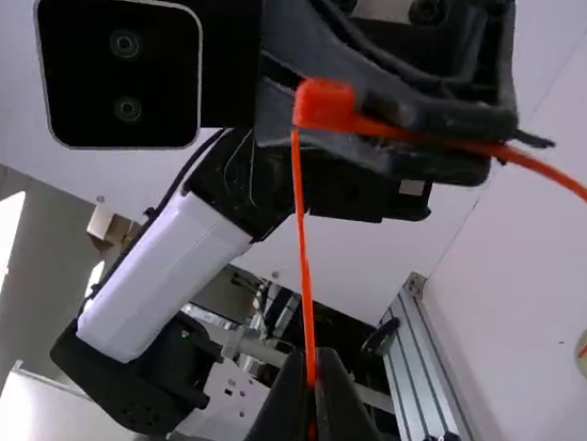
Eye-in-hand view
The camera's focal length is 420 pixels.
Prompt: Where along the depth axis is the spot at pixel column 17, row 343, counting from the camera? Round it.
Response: Looking through the camera, the spot at pixel column 17, row 343 is about 374 centimeters away.

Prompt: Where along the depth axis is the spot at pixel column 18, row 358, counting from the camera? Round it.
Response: Looking through the camera, the spot at pixel column 18, row 358 is about 380 centimeters away.

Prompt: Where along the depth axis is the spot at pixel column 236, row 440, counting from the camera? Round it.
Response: Looking through the camera, the spot at pixel column 236, row 440 is about 39 centimeters away.

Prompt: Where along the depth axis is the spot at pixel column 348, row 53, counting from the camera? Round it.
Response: Looking through the camera, the spot at pixel column 348, row 53 is about 7 centimeters away.

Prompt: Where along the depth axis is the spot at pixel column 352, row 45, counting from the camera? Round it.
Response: Looking through the camera, the spot at pixel column 352, row 45 is about 8 centimeters away.

